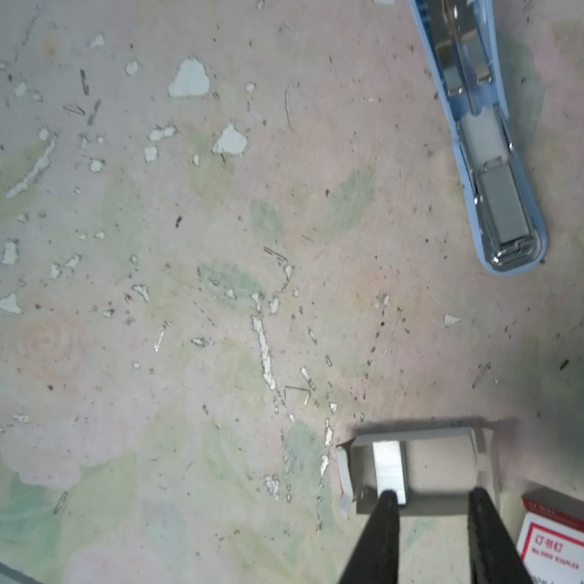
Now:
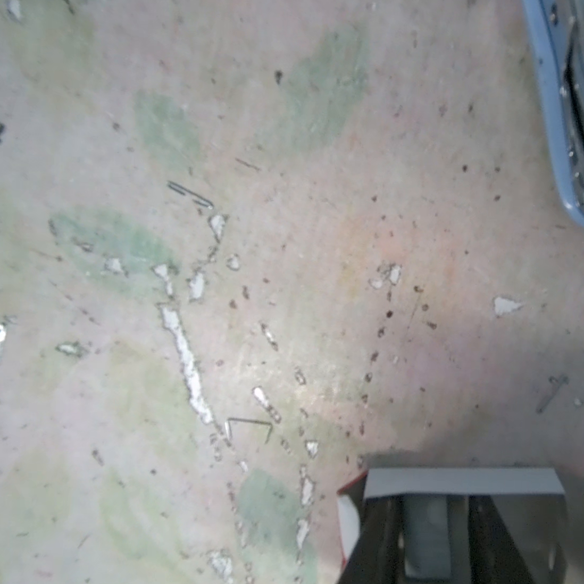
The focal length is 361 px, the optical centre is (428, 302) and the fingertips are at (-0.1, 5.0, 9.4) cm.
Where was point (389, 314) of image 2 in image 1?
[382, 324]
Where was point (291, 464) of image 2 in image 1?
[320, 417]
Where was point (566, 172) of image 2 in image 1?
[480, 243]
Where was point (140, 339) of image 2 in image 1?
[238, 336]
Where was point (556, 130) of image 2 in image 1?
[474, 221]
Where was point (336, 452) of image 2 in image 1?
[348, 411]
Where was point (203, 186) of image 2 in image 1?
[282, 250]
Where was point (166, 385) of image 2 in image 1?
[250, 365]
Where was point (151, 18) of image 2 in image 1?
[263, 164]
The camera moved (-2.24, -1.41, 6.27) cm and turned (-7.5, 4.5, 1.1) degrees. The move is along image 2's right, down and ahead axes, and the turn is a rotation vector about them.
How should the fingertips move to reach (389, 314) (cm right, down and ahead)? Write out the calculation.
Match in image 1: (382, 324)
Lens distortion: small
With the camera's turn undone = (382, 324) rotated by (7.5, -4.5, -1.1) degrees = (353, 278)
Disparity in x = 353 − 389 = -36 px
Pixels from centre = 353 − 428 = -75 px
Depth = (focal length × move right − pixels from centre × move ahead) / disparity = (361 × (-2.24) − (-75) × 6.27) / (-36) = (-808.64 − (-470.25)) / (-36) = -338.39 / (-36) = 9.4 cm
Right of the camera = (x − centre x) × depth / focal length = (389 − 428) × 9.4 / 361 = -1.0 cm
Down from the camera = (y − centre y) × depth / focal length = (314 − 302) × 9.4 / 361 = 0.3 cm
From the fingertips = (right, down, depth) − fingertips = (-1.0, 0.3, 9.4) − (-0.1, 5.0, 9.4) = (-0.9, -4.7, 0.0) cm
Is that point where the fingertips would close? no
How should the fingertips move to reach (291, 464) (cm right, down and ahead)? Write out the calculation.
Match in image 1: (320, 417)
Lens distortion: small
With the camera's turn undone = (320, 417) rotated by (7.5, -4.5, -1.1) degrees = (294, 371)
Disparity in y = 371 − 464 = -93 px
Pixels from centre = 371 − 302 = 69 px
Depth = (focal length × move down − pixels from centre × move ahead) / disparity = (361 × (-1.41) − 69 × 6.27) / (-93) = (-509.01 − 432.63) / (-93) = -941.64 / (-93) = 10.1 cm
Right of the camera ≈ -3.9 cm
Down from the camera ≈ 4.2 cm
From the fingertips = (right, down, depth) − fingertips = (-3.9, 4.2, 10.1) − (-0.1, 5.0, 9.4) = (-3.8, -0.8, 0.7) cm
Is that point where the fingertips would close? maybe
